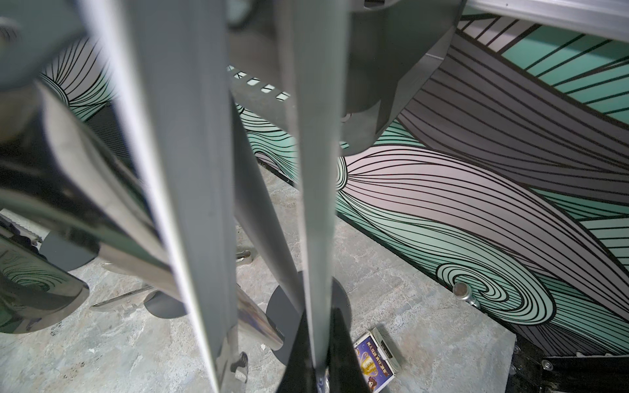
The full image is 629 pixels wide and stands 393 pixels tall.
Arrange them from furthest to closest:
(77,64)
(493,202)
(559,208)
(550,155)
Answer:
1. (77,64)
2. (493,202)
3. (559,208)
4. (550,155)

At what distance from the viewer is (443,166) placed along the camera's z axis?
0.268 m

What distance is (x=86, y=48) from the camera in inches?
24.48

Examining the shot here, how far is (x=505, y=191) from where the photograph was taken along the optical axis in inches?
9.40

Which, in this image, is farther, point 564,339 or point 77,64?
point 77,64

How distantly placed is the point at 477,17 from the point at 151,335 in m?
0.552

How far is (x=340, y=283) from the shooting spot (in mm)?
402

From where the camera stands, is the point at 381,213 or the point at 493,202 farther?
the point at 381,213

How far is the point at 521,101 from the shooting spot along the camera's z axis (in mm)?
183

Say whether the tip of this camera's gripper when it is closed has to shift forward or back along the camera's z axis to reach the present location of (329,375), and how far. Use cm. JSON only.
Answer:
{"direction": "back", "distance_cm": 3.1}

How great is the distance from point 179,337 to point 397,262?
393 millimetres

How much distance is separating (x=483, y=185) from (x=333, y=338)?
0.846ft

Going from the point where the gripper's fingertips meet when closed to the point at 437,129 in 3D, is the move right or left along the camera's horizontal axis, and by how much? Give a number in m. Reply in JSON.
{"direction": "right", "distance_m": 0.130}

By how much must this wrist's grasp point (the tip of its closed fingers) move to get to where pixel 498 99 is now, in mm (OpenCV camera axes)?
(155, -128, 97)

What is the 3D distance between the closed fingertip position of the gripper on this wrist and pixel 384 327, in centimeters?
32.6

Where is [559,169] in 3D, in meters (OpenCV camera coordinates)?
(0.212, -0.020, 0.195)

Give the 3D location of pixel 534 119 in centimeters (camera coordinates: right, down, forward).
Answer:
(18.0, -5.9, 18.5)

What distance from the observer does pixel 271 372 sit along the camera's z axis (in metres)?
0.330

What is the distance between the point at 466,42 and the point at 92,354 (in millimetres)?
608

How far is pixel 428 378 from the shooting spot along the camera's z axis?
327mm

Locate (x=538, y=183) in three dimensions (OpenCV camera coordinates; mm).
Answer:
(211, -10, 213)

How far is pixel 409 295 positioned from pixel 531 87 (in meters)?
0.327

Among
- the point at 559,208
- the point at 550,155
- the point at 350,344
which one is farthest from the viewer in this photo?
the point at 559,208

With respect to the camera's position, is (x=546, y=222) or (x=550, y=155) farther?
(x=546, y=222)

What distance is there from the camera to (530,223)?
0.796 feet

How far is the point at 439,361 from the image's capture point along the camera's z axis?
338mm

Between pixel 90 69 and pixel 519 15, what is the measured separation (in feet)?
3.221
